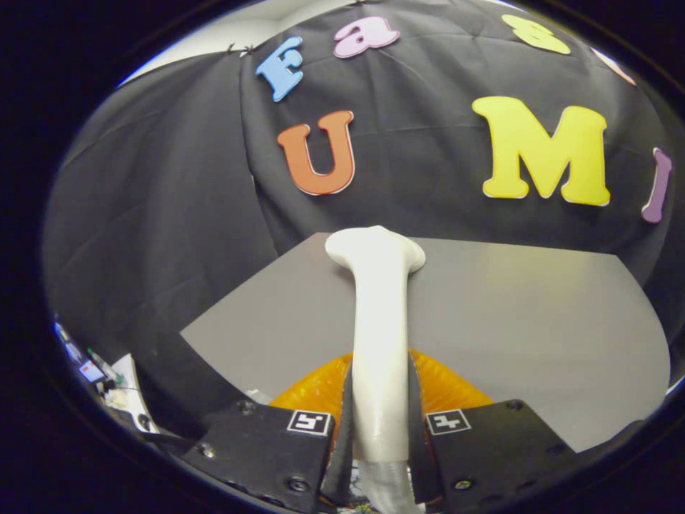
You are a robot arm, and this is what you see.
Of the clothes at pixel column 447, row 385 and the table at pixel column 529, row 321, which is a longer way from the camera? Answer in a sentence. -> I think the table.
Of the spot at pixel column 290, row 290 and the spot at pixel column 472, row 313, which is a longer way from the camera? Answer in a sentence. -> I think the spot at pixel column 290, row 290.
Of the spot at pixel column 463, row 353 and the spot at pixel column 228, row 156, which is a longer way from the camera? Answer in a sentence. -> I think the spot at pixel column 228, row 156.
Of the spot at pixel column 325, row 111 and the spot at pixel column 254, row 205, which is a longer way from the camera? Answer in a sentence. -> I think the spot at pixel column 254, row 205.
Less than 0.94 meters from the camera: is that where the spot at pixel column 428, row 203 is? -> yes
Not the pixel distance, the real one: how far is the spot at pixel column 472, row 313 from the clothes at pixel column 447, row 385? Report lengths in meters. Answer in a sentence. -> I get 0.104 meters.
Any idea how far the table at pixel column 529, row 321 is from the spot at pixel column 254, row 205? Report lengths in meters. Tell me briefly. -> Roughly 0.816 meters.
